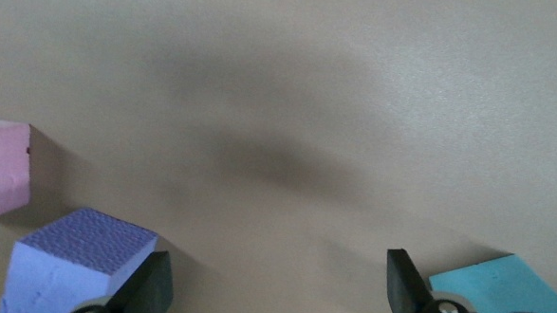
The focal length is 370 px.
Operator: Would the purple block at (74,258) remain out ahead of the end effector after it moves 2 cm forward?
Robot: yes
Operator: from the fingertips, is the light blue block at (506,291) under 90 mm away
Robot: no
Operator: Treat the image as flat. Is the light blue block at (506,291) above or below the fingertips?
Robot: below
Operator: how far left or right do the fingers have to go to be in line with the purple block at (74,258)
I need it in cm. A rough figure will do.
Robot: left 12 cm
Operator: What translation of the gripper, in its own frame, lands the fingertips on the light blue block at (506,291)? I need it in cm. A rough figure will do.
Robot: right 13 cm; down 4 cm; forward 4 cm
